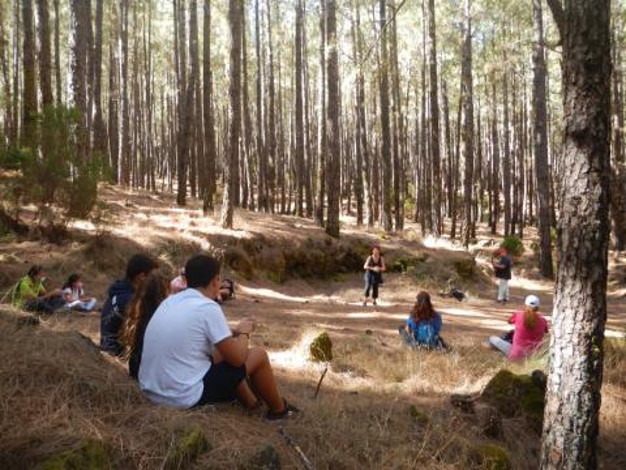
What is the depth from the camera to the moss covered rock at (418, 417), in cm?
471.1
